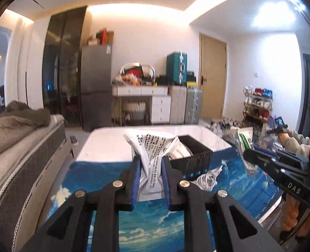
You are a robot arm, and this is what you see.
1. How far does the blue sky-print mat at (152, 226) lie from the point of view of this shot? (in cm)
Seen from the camera, the blue sky-print mat at (152, 226) lies at a depth of 16.0 centimeters.
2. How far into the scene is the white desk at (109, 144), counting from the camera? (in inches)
From the viewpoint of this photo, the white desk at (109, 144) is 16.4 inches away.
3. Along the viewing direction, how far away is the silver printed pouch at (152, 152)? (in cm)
The distance between the lens and the silver printed pouch at (152, 152) is 12.4 centimeters.
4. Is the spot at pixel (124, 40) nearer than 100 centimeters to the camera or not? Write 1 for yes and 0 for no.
0
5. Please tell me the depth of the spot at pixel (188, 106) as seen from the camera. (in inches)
The spot at pixel (188, 106) lies at roughly 86.0 inches from the camera.
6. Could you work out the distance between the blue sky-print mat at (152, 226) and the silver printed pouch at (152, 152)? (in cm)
The vector from the blue sky-print mat at (152, 226) to the silver printed pouch at (152, 152) has a length of 14.4 centimeters.
